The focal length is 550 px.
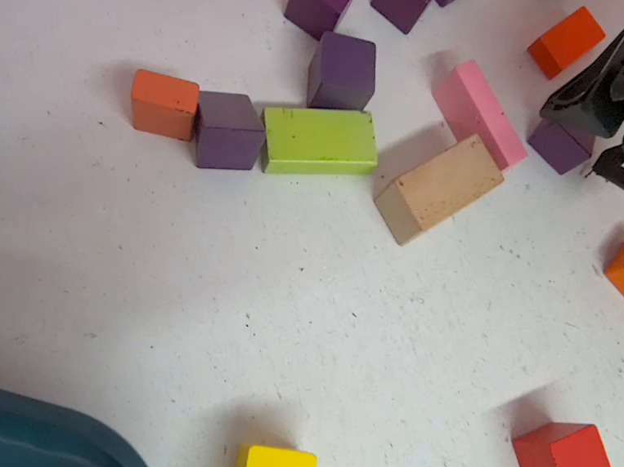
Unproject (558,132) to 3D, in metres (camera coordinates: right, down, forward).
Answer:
(0.144, -0.055, 0.325)

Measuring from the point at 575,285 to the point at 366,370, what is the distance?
140 mm

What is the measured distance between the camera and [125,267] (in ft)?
0.842

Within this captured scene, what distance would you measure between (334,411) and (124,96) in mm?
181

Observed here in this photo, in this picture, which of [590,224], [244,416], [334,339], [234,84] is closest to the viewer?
[244,416]

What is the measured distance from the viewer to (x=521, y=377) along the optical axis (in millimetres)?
298

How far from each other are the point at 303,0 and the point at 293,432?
0.211 meters

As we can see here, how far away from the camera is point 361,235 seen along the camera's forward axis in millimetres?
294

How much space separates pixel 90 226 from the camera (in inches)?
10.12

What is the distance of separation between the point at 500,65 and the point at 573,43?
0.052 m

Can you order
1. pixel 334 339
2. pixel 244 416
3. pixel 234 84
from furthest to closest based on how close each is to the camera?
pixel 234 84, pixel 334 339, pixel 244 416

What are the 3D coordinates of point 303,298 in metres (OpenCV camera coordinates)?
(-0.005, 0.031, 0.276)

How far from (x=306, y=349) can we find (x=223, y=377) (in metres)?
0.042

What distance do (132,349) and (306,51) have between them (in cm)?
18.1

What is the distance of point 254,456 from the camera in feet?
0.724

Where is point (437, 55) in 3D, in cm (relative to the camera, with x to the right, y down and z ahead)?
(7.7, -10.2, 34.2)

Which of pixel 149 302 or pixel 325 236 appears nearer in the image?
pixel 149 302

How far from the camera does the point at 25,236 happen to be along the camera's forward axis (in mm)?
248

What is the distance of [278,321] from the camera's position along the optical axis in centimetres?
26.9

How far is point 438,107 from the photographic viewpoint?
0.330 meters

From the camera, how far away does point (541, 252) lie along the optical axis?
323 millimetres

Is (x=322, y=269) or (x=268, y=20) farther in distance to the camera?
(x=268, y=20)

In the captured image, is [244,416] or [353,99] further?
[353,99]
